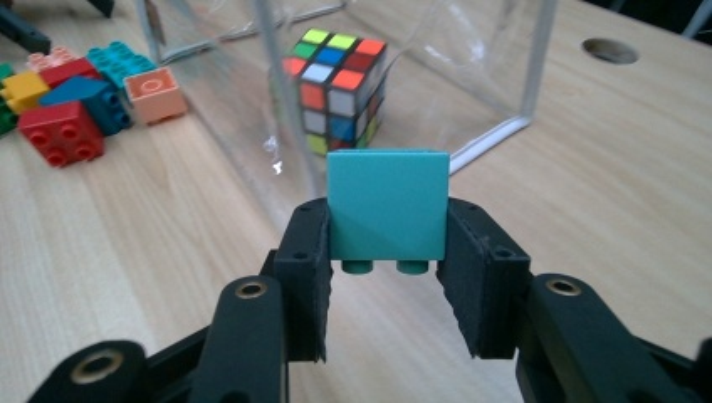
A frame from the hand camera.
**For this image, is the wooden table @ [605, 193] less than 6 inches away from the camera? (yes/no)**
No.

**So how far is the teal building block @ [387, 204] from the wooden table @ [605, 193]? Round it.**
Close to 8 inches.

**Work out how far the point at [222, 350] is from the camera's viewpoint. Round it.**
Roughly 2 inches.

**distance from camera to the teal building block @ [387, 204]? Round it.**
About 4 inches.

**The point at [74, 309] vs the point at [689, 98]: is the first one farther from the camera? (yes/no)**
No.

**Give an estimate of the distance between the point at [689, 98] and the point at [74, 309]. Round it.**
Somewhere around 18 inches.

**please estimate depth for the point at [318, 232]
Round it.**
Its depth is about 3 inches.

